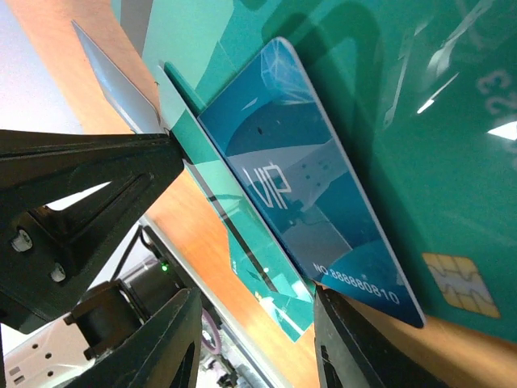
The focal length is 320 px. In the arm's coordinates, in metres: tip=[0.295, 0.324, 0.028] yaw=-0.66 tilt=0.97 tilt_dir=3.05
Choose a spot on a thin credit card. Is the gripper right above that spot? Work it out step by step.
Thin credit card: pixel (268, 125)
Where the gripper would land: (294, 275)
Gap right in the image ~ -0.011 m
Gap up in the image ~ 0.056 m
Image right, in the arm's axes = (cos(yaw), sin(yaw)) = (cos(-0.66), sin(-0.66)) = (0.790, -0.613)
Image up, in the arm's axes = (-sin(yaw), cos(yaw)) = (0.613, 0.790)
Move = gap right * image right + gap up * image up = -0.011 * (0.790, -0.613) + 0.056 * (0.613, 0.790) = (0.026, 0.051) m
Goal = tip + move = (0.295, 0.324) + (0.026, 0.051) = (0.321, 0.375) m
Length of the move = sqrt(0.026**2 + 0.051**2) = 0.057 m
Lined up (within 0.02 m)? 0.057 >= 0.02, so no
